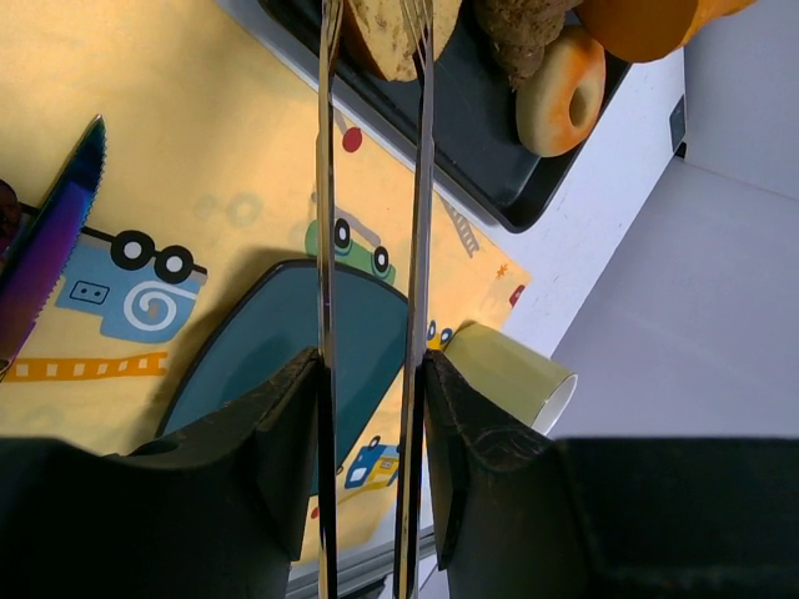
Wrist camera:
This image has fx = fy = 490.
The donut @ x=558, y=102: left or right of the hand? right
How far away from the fingertips is the bread @ x=376, y=31? I need it in centimeters. Number only. 15.8
